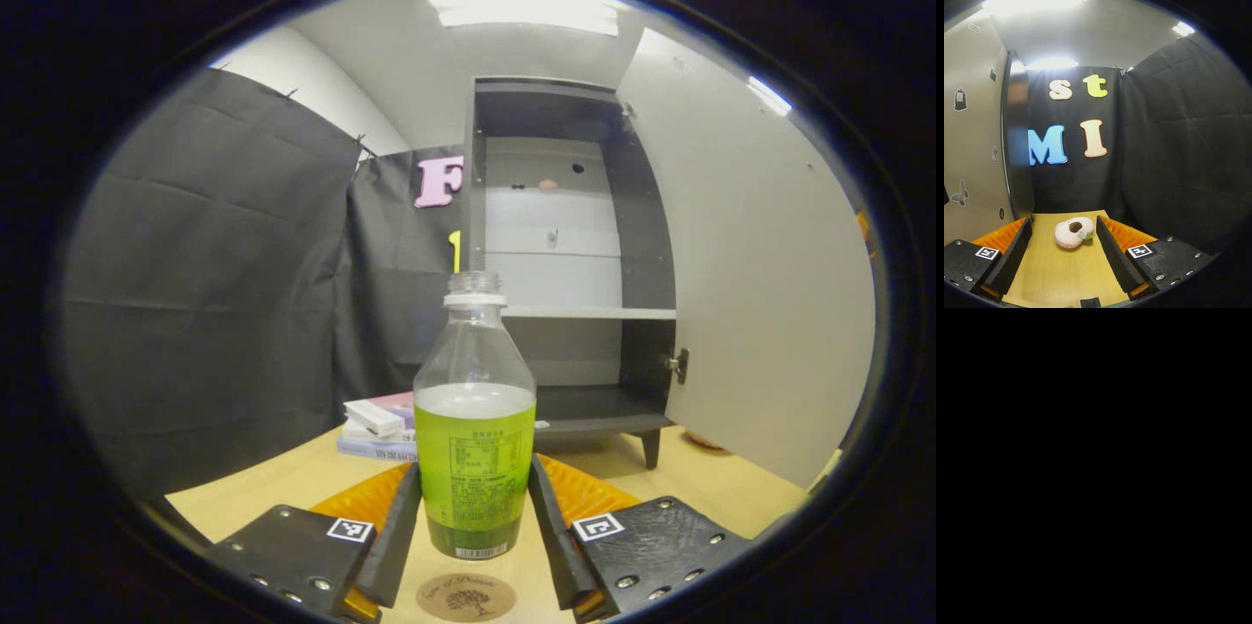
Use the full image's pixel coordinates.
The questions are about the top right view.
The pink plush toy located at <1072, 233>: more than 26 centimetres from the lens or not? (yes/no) Yes
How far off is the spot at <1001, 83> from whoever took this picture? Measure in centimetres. 29.4 centimetres
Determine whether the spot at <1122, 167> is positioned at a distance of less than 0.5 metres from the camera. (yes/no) No
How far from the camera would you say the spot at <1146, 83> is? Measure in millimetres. 835 millimetres
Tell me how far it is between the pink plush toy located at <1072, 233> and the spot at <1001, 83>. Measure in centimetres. 65.6 centimetres
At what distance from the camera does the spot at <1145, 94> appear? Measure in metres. 0.848 metres
